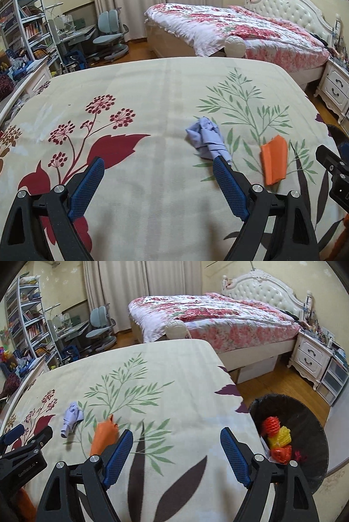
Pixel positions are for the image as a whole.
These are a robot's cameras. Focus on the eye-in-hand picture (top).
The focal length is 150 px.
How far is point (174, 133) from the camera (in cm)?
18.9
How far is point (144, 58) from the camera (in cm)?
201.0
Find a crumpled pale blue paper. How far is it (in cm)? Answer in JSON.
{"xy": [206, 137], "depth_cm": 15.4}
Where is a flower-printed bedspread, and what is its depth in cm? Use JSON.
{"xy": [134, 97], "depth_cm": 25.5}
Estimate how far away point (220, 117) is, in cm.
19.9
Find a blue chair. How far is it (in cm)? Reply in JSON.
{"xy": [108, 34], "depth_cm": 211.8}
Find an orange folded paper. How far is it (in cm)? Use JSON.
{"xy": [274, 161], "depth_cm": 12.5}
